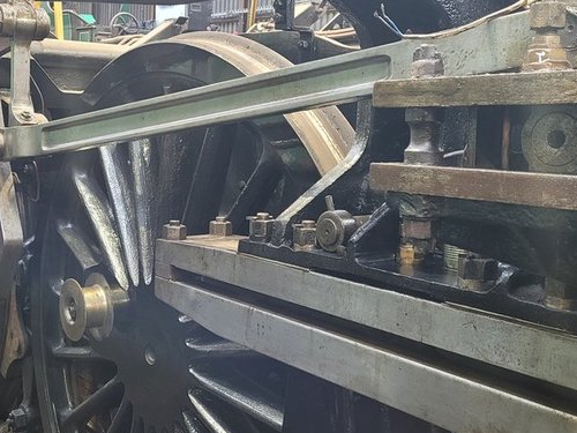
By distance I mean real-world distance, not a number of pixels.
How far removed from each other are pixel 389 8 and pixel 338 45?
1.91ft

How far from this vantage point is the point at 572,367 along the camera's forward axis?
86 centimetres

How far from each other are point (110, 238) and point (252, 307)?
33.3 inches

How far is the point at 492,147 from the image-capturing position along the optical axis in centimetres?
94

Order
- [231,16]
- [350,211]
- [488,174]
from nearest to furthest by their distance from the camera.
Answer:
[488,174] < [350,211] < [231,16]

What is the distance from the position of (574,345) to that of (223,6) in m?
12.4

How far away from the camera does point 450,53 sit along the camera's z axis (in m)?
1.02

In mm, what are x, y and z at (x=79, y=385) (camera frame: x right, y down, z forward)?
(-672, 541, 2411)

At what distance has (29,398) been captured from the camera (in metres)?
2.51

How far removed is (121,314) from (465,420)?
1148 mm

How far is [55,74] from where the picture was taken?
2.53 meters

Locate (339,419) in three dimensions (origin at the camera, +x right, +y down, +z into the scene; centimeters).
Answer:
(8, 34, 131)

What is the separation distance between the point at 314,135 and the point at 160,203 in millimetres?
572

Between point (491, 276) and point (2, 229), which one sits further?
point (2, 229)

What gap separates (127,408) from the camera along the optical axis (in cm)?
202

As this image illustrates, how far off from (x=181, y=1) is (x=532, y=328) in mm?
1915

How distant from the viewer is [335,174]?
1252mm

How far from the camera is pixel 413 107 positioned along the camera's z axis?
0.94m

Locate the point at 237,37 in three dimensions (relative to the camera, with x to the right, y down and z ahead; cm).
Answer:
(-12, -43, 181)

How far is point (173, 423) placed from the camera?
1804mm

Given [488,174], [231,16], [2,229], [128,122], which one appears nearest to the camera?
[488,174]
